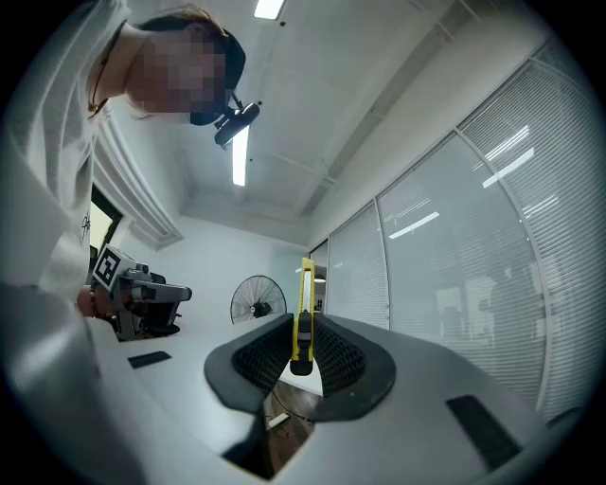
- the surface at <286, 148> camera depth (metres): 2.23
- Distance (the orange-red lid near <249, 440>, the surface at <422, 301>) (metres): can't see any orange-red lid
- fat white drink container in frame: false
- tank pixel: no tank in view
